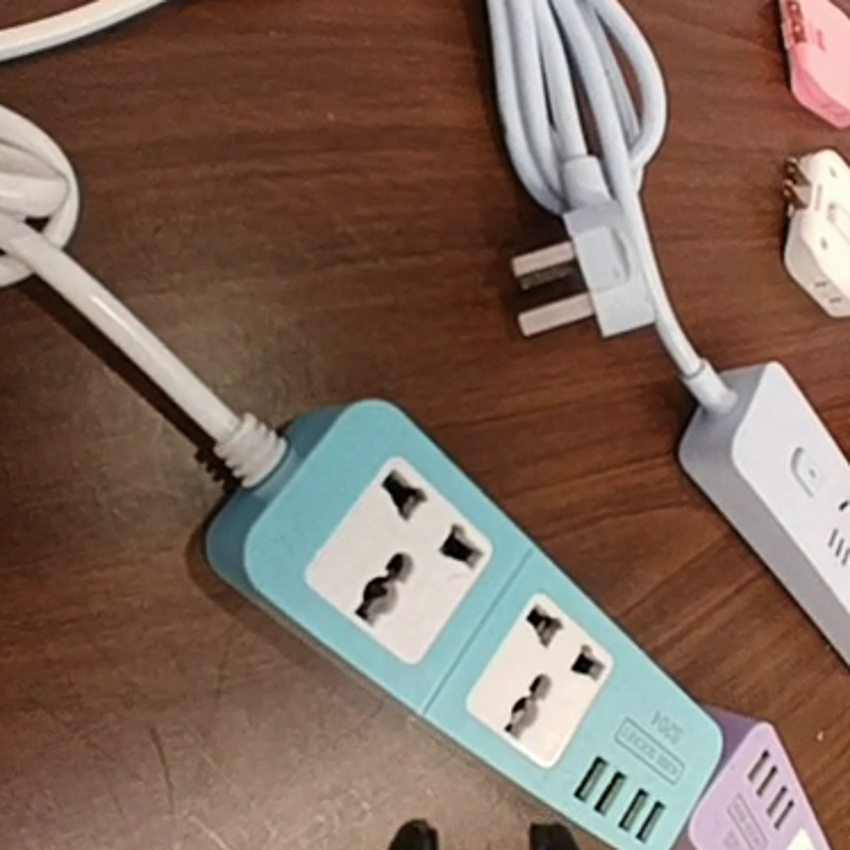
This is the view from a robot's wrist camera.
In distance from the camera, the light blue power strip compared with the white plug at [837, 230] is closer.
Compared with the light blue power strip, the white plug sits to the right in the photo.
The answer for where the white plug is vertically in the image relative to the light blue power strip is up.
